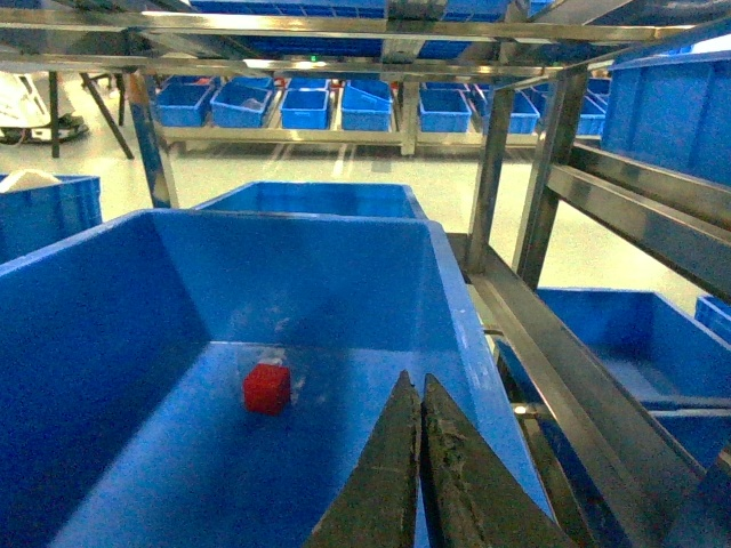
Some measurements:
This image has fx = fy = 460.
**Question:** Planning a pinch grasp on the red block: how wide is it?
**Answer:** 4.5 centimeters

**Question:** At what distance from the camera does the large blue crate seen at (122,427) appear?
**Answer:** 43.1 centimeters

